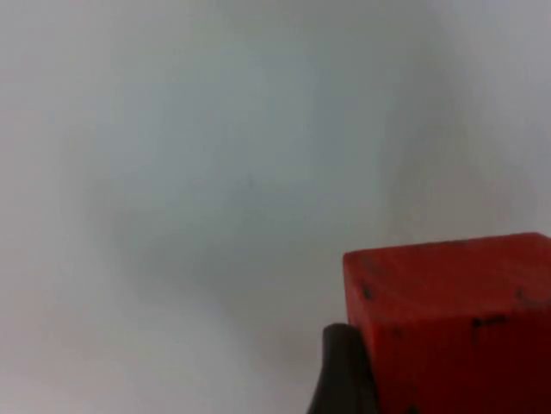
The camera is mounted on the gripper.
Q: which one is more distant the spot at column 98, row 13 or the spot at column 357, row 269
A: The spot at column 98, row 13.
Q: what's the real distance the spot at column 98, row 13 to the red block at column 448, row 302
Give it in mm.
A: 137 mm.
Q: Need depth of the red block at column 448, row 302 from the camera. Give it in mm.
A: 97 mm.
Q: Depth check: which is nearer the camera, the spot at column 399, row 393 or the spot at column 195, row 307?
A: The spot at column 399, row 393.
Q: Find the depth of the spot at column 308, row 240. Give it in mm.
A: 173 mm.
